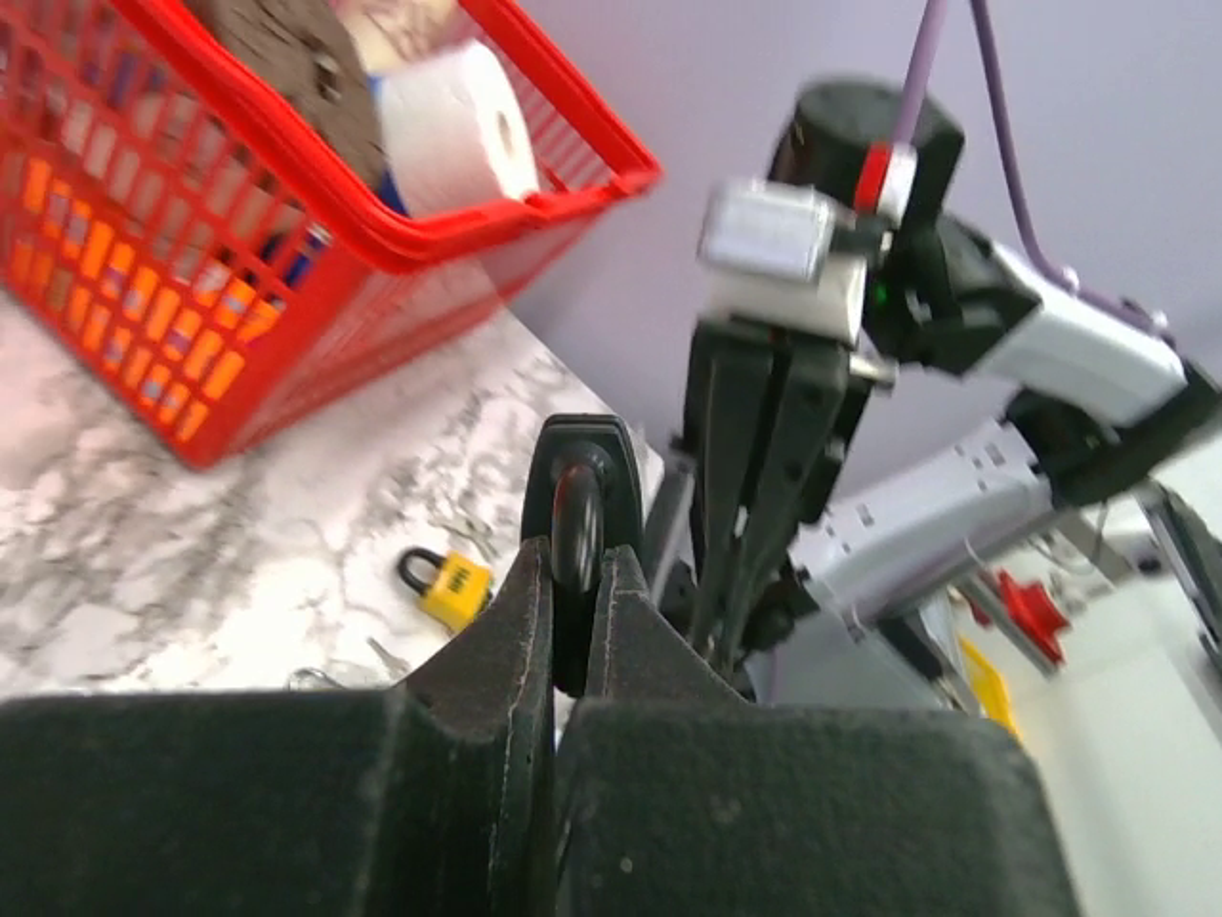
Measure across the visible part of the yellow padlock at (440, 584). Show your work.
True span ≈ 4.5 cm
Edges: (422, 610), (461, 556)
Span in the image = √((461 − 422)² + (610 − 556)²) = 67 px
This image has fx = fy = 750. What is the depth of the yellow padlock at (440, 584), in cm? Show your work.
Distance = focal length × true span ÷ span in the image = 750 × 4.5 ÷ 67 = 50.4 cm
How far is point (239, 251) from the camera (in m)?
0.349
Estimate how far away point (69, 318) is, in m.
0.422
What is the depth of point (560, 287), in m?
0.867
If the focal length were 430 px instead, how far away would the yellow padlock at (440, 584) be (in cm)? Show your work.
Distance = focal length × true span ÷ span in the image = 430 × 4.5 ÷ 67 = 28.9 cm
